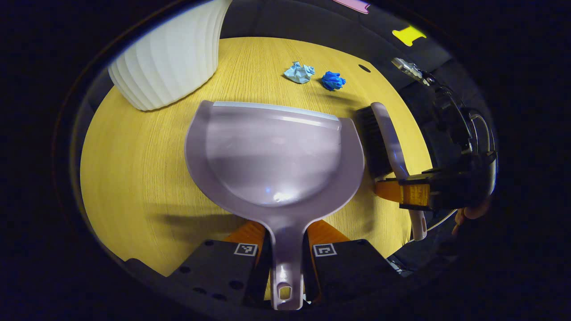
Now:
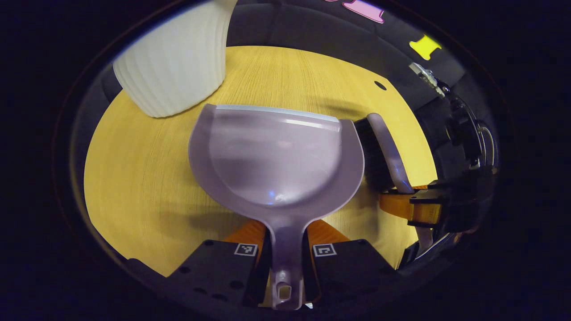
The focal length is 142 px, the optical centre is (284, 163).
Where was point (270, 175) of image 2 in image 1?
moved
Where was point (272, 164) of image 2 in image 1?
moved
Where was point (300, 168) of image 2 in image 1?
moved
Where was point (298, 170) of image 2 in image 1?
moved
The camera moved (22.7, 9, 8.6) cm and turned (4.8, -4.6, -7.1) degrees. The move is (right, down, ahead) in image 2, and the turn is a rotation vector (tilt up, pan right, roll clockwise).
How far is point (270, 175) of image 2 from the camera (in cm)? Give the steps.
Match in image 1: it moved, so can't triangulate
Depth ≈ 14.1 cm
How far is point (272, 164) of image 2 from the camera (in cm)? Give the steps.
Match in image 1: it moved, so can't triangulate
Depth ≈ 14.5 cm
